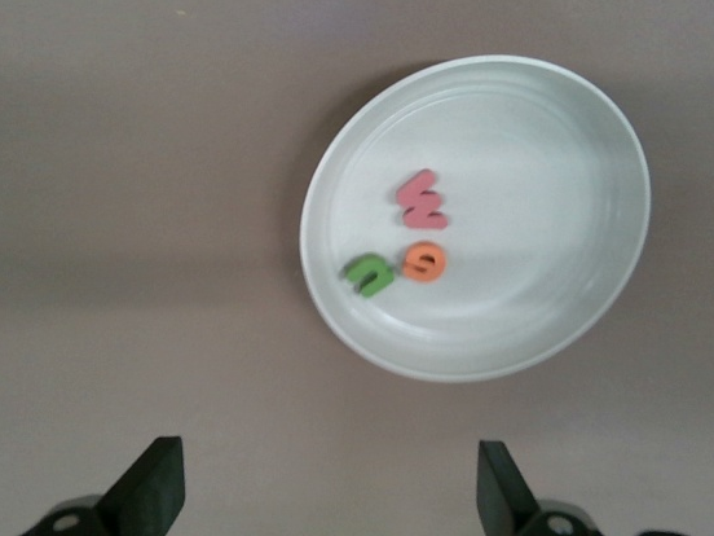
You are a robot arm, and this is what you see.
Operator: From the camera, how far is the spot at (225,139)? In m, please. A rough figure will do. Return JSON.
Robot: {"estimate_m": 0.28}
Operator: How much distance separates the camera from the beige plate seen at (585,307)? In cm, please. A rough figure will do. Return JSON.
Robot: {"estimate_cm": 32}
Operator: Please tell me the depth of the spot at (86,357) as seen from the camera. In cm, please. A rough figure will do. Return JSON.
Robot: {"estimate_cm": 34}
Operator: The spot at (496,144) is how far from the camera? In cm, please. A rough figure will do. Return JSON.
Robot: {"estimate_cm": 28}
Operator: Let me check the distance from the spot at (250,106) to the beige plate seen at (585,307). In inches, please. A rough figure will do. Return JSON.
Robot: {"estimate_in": 9}
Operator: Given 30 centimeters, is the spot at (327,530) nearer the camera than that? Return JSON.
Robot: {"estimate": false}
